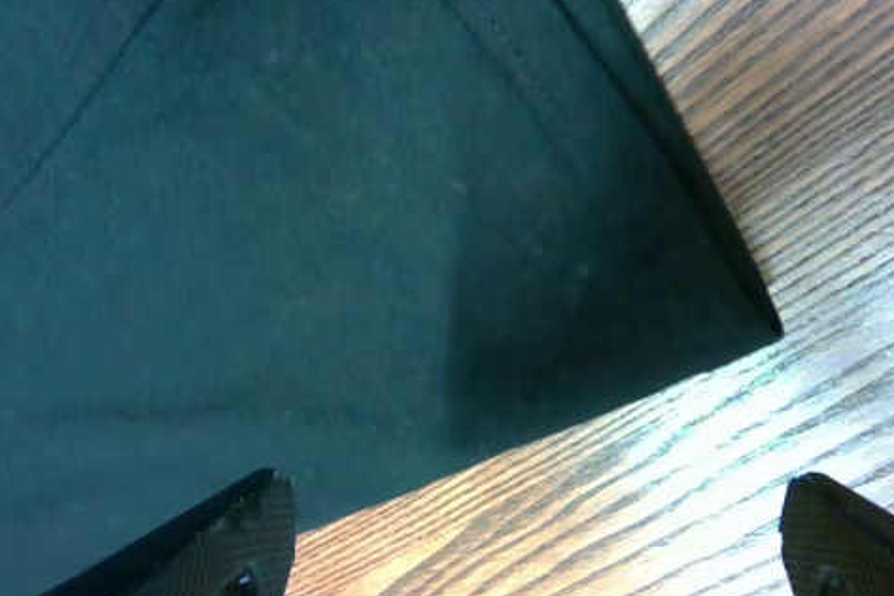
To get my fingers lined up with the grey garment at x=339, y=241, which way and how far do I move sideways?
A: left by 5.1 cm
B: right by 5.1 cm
A: left by 5.1 cm

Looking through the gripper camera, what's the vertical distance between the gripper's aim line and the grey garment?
up by 1.5 cm

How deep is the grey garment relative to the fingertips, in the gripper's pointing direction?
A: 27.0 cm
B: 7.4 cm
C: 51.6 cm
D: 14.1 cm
B: 7.4 cm

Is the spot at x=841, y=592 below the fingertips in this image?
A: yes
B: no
A: yes

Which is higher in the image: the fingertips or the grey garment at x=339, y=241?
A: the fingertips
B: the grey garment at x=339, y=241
B: the grey garment at x=339, y=241

